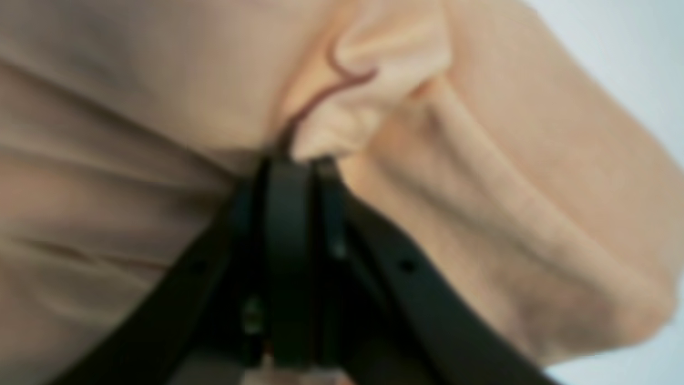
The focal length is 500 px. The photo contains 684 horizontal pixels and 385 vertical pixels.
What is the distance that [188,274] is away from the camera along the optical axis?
3.17 inches

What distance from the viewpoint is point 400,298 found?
75mm

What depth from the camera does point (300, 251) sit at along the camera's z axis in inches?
3.55

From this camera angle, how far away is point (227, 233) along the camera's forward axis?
3.61 inches

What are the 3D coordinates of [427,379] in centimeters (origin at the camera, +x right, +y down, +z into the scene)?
(1.1, 2.4, 6.5)

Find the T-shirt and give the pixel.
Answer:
(21, 119)

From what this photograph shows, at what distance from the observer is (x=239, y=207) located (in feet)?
0.328

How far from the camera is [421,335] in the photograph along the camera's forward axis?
67mm

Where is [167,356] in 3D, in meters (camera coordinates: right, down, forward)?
(-0.023, 0.021, 0.062)

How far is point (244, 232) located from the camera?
0.094 metres

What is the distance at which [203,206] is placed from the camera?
0.405ft
